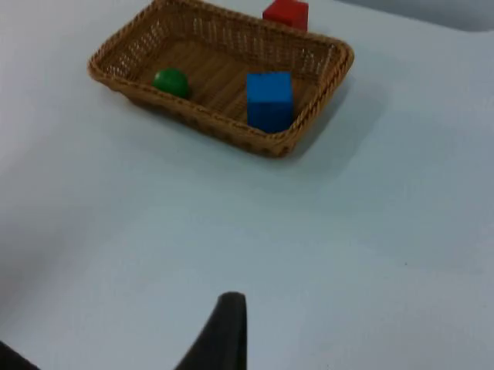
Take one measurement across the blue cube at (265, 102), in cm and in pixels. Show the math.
Real span ≈ 4.9 cm
Endpoints: (247, 103), (293, 101)
Span in pixels = sqrt((293 - 247)^2 + (103 - 101)^2) = 46 px
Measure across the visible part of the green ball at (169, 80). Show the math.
Real span ≈ 4.2 cm
Endpoints: (155, 75), (188, 87)
Span in pixels = sqrt((188 - 155)^2 + (87 - 75)^2) = 35 px
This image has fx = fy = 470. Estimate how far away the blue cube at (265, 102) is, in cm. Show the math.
Distance from the camera = focal length * real span / span in pixels = 470 * 4.9 / 46 = 50.1 cm
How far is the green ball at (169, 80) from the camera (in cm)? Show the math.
Distance from the camera = focal length * real span / span in pixels = 470 * 4.2 / 35 = 56.4 cm
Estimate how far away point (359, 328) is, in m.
0.401
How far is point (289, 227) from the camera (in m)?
0.473
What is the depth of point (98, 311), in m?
0.425
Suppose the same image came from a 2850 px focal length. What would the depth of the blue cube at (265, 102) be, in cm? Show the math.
Distance from the camera = focal length * real span / span in pixels = 2850 * 4.9 / 46 = 303.6 cm
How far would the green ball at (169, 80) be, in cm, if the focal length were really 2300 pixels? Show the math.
Distance from the camera = focal length * real span / span in pixels = 2300 * 4.2 / 35 = 276.0 cm
